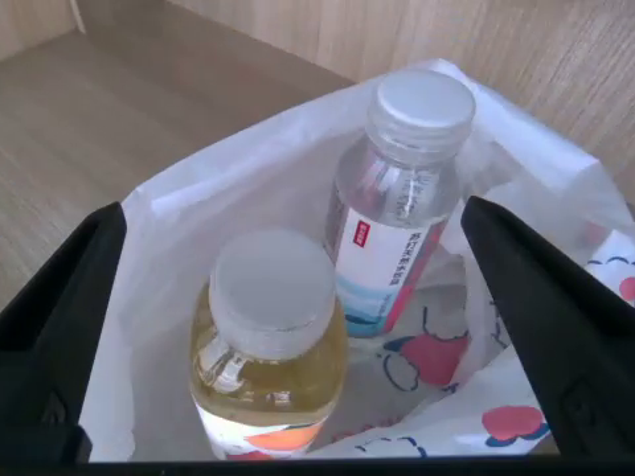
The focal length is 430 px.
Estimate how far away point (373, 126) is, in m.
0.18
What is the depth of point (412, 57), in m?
0.45
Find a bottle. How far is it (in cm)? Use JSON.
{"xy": [396, 197], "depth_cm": 18.7}
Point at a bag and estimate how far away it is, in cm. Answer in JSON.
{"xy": [560, 192], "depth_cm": 26.0}
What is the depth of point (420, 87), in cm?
17.5
